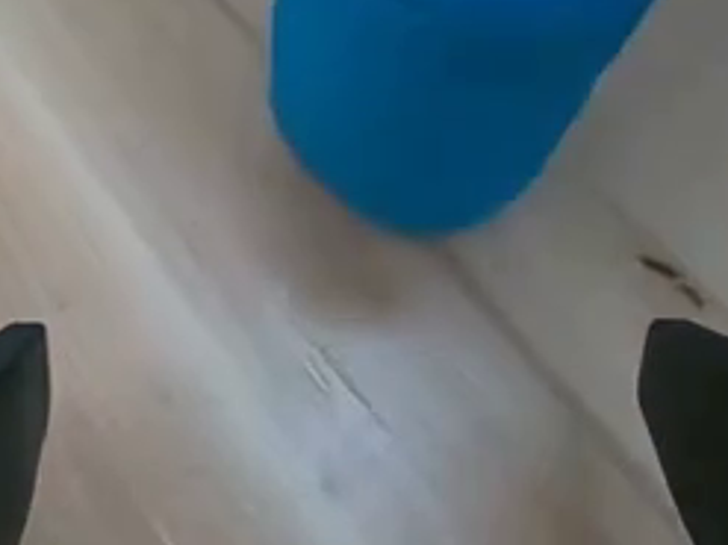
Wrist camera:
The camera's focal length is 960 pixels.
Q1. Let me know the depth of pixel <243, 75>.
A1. Depth: 5.9 inches.

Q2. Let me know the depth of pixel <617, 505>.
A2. Depth: 5.2 inches.

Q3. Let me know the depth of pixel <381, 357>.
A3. Depth: 5.4 inches.

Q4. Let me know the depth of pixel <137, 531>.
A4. Depth: 4.8 inches.

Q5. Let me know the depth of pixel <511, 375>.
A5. Depth: 5.4 inches.

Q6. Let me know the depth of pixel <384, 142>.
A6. Depth: 4.8 inches.

